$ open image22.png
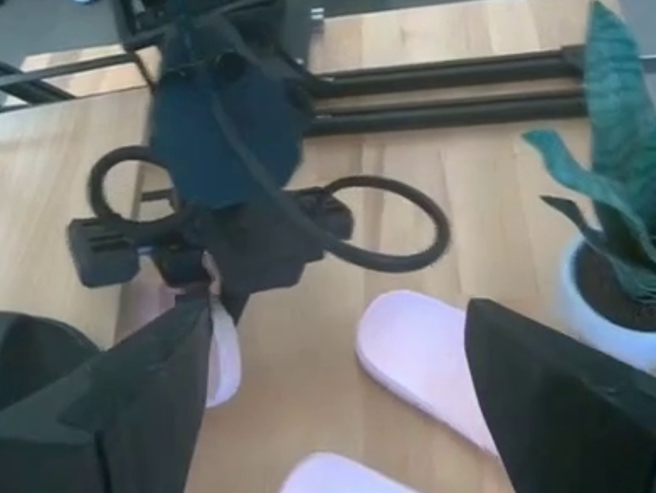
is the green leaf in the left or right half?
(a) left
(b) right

b

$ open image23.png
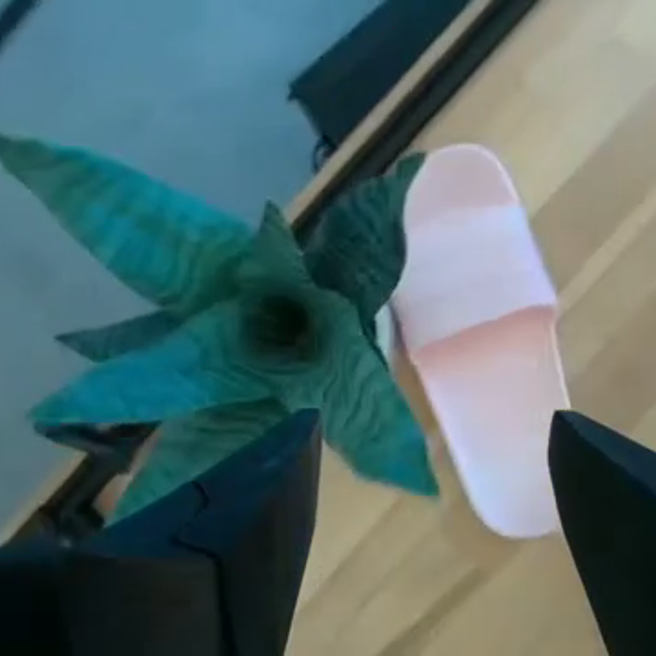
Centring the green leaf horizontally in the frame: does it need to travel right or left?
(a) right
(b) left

a

